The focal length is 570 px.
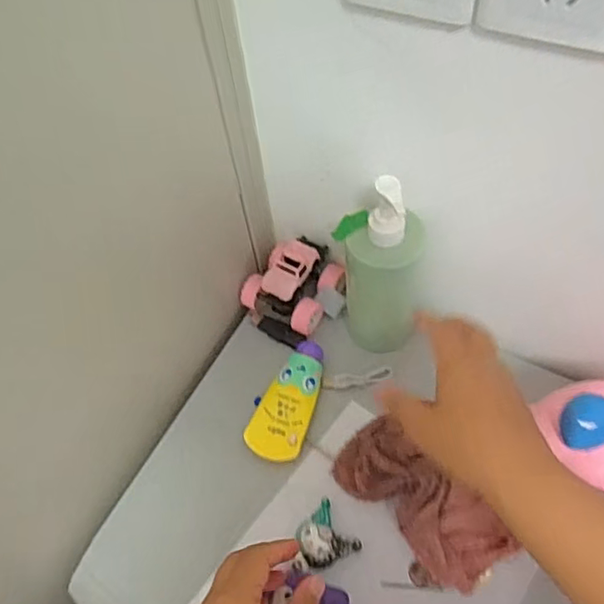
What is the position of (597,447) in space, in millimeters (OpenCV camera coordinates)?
(212, 104, 409)

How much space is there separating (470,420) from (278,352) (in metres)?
0.289

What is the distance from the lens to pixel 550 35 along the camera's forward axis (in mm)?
321

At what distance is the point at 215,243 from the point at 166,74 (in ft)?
0.542

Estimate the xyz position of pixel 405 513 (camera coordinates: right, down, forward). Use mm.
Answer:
(83, 170, 459)

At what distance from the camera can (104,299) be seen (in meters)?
0.504

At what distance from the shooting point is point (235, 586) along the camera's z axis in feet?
1.204

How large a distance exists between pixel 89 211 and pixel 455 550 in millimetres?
410

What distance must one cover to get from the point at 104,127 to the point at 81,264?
0.124 metres

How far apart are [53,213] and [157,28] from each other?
0.202 metres

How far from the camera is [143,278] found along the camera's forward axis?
53.3cm

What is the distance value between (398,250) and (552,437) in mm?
188

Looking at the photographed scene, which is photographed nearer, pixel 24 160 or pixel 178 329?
pixel 24 160

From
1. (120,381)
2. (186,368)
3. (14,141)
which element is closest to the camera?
(14,141)

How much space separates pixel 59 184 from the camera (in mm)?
480

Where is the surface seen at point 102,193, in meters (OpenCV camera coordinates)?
(-0.177, -0.096, 0.507)

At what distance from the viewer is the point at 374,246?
480mm

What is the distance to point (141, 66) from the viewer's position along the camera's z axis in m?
0.525

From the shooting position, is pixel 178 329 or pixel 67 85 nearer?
pixel 67 85

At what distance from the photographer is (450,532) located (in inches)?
17.54

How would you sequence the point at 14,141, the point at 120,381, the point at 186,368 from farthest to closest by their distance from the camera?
the point at 186,368, the point at 120,381, the point at 14,141

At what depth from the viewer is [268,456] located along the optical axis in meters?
0.525
